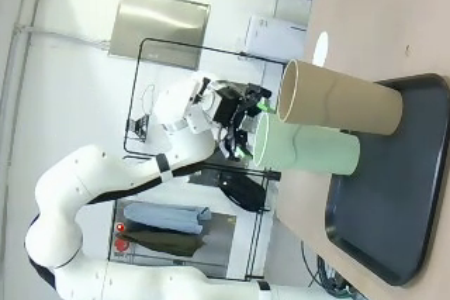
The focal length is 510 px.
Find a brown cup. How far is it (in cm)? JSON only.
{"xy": [319, 96], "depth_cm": 63.1}
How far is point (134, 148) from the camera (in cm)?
421.3
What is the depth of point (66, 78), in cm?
410.1
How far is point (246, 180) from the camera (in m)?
4.38
